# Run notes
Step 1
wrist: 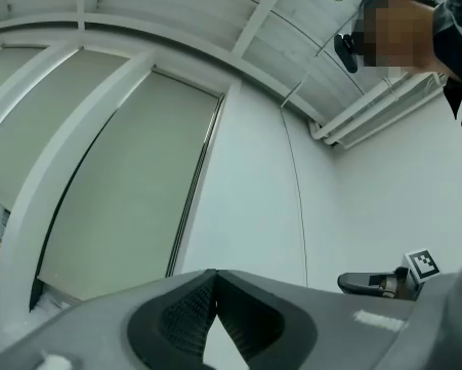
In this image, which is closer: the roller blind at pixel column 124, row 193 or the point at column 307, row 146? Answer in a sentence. The roller blind at pixel column 124, row 193 is nearer the lens.
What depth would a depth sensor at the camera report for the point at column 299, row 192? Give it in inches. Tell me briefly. 44.6 inches or so.
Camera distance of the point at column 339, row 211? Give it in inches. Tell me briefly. 54.1 inches or so.
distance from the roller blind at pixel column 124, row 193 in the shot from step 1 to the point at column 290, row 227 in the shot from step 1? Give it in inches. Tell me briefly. approx 40.3 inches
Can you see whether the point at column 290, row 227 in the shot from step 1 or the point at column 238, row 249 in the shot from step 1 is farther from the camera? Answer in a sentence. The point at column 290, row 227 in the shot from step 1 is the more distant one.
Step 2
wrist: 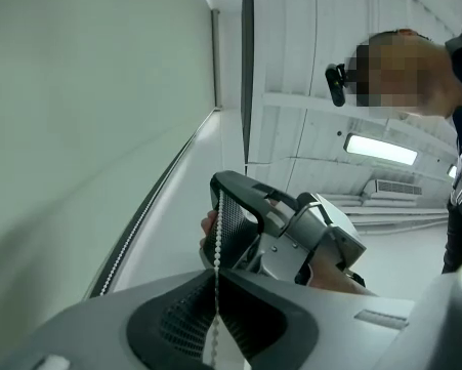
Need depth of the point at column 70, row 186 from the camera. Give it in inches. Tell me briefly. Roughly 5.1 inches from the viewpoint.
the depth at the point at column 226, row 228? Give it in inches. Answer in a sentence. The point at column 226, row 228 sits about 6.6 inches away.
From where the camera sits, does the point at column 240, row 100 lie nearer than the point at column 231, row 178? Nope.
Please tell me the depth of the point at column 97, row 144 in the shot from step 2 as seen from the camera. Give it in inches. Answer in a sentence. The depth is 6.6 inches.
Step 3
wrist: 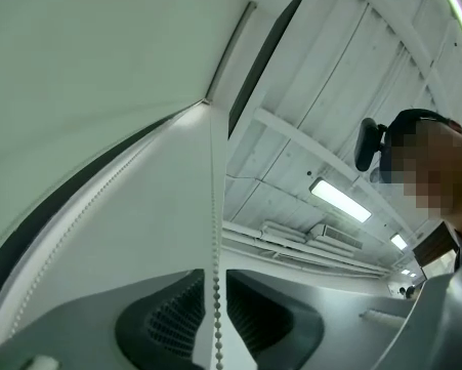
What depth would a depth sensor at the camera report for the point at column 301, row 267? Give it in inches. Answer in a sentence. The camera is 87.1 inches from the point at column 301, row 267.
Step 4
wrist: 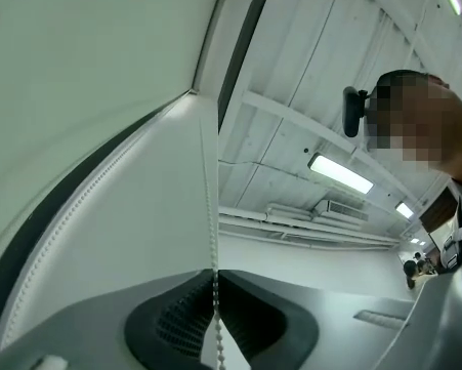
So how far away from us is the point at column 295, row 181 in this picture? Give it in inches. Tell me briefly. Around 76.9 inches.
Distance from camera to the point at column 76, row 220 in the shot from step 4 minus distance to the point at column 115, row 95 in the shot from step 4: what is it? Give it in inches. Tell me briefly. Close to -2.9 inches.
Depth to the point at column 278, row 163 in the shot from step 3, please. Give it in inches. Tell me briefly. Close to 64.6 inches.
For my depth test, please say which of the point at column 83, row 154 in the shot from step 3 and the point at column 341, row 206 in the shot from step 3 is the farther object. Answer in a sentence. The point at column 341, row 206 in the shot from step 3 is further.
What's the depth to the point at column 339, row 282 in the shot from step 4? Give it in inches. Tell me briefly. Somewhere near 78.2 inches.
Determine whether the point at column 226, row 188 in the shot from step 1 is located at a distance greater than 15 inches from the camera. Yep.
